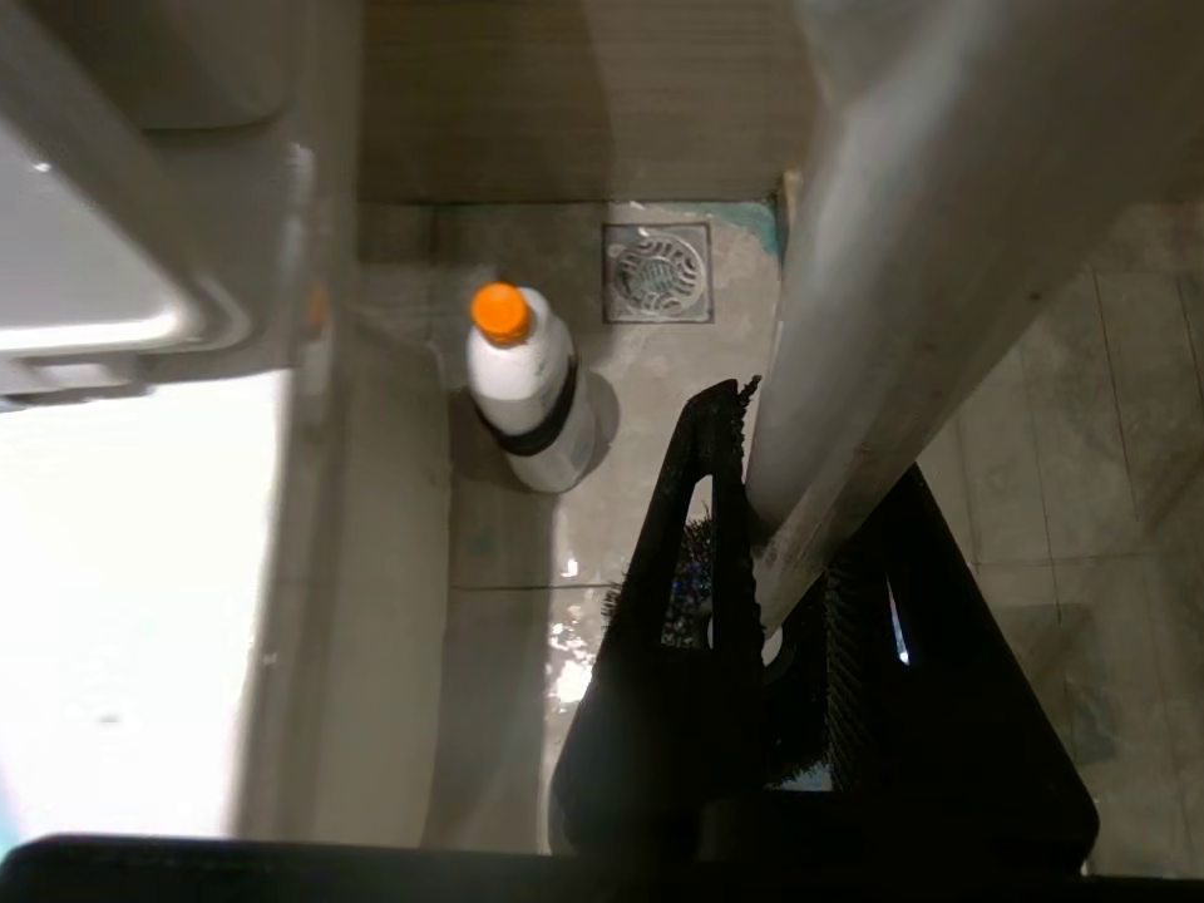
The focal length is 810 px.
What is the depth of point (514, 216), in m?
0.779
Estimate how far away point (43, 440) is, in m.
0.269
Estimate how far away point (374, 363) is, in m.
0.561
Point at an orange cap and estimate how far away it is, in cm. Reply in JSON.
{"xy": [501, 314], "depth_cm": 45.8}
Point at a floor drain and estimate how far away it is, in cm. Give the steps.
Pixel: (656, 272)
Opposite edges: (605, 272), (710, 272)
Size in the image = 710 - 605 = 105 px
Real size ≈ 10.1 cm
Distance from the camera = focal length · real size / size in the image = 810 · 10.1 / 105 = 77.9 cm
